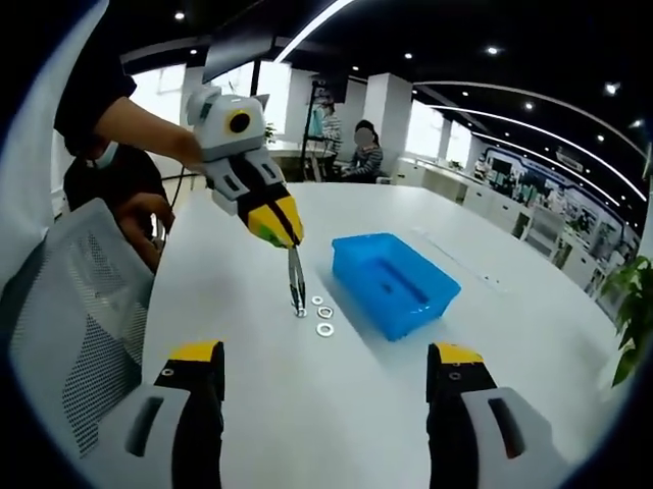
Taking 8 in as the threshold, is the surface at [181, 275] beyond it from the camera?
Yes.
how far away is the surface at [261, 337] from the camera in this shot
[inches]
That's 8.4 in.
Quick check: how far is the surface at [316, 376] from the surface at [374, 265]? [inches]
I get 8.8 in.
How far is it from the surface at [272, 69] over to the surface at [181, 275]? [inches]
About 179.2 in apart.
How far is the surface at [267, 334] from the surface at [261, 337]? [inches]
I get 0.3 in.
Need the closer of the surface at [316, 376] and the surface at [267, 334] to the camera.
Pretty sure it's the surface at [316, 376].
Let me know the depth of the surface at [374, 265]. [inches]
It's 14.3 in away.
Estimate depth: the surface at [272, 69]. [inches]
About 118.7 in from the camera.
